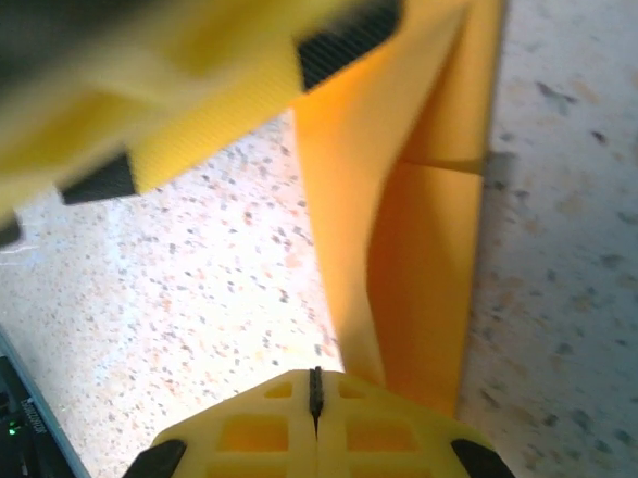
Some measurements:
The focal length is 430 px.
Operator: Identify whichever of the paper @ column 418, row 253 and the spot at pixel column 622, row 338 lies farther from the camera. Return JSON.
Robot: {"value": "paper @ column 418, row 253"}
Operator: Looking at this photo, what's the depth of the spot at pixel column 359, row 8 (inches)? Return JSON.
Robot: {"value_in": 3.0}
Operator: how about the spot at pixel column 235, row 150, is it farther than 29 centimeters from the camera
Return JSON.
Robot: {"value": false}
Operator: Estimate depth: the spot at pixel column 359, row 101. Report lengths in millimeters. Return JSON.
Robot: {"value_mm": 90}
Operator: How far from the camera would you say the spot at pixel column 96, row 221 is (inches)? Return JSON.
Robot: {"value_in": 7.9}
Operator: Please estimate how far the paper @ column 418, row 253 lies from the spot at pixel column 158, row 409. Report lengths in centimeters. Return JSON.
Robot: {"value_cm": 15.1}
